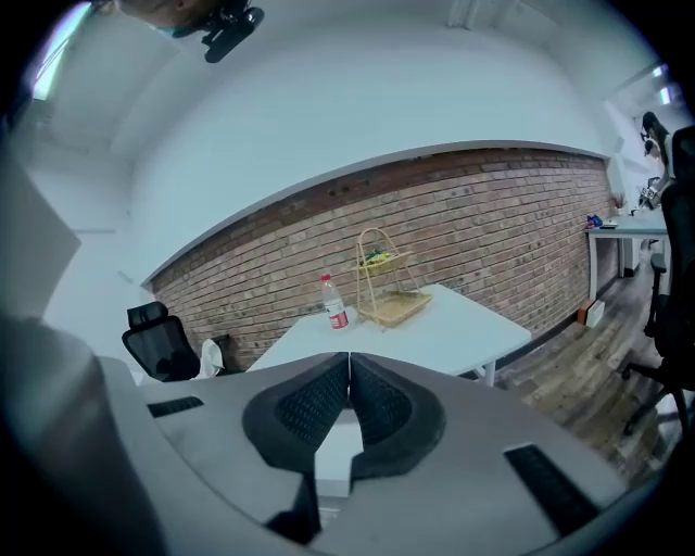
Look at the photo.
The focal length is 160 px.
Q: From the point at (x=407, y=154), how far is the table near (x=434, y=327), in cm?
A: About 78.4 centimetres.
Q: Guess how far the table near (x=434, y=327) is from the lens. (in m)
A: About 0.440 metres.
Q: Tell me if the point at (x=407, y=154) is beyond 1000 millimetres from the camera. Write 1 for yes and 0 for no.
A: 0
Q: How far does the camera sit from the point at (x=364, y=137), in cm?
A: About 65.2 centimetres.
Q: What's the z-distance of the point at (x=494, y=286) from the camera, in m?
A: About 0.779 metres.
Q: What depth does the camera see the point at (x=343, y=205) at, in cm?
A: About 84.1 centimetres.
